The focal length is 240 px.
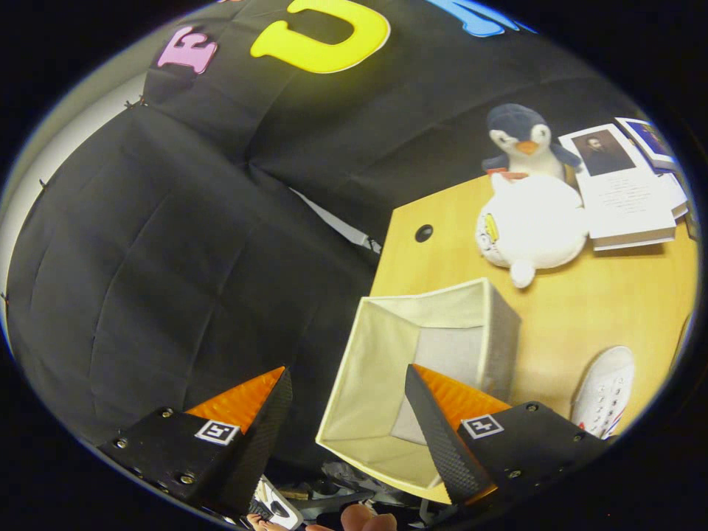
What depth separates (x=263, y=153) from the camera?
2.601ft

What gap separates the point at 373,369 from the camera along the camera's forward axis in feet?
1.054

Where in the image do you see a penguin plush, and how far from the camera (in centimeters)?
(531, 214), 25.9 centimeters

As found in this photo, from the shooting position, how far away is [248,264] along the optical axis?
0.848 m

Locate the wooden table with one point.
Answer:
(575,310)

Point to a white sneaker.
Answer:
[605,391]

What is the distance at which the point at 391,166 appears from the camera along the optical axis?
2.177 ft

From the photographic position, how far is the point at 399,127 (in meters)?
0.523

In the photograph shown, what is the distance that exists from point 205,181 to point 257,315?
64.8 cm

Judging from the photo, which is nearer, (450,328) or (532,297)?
(532,297)

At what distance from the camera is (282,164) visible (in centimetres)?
82.5

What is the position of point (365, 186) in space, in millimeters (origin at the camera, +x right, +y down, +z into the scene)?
(41, -311, 796)

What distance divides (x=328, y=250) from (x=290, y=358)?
0.528 m

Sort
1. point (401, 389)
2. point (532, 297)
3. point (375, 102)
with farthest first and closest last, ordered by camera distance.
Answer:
point (375, 102)
point (401, 389)
point (532, 297)

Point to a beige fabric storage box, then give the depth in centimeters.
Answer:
[383, 369], 33.4 centimeters

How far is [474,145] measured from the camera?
47.4cm

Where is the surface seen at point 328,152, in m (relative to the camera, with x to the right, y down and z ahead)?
(-0.079, -0.420, 0.700)

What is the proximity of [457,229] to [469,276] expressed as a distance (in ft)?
0.501

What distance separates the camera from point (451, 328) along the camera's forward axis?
38.1 cm

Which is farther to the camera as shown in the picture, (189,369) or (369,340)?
(189,369)

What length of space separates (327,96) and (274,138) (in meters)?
0.295
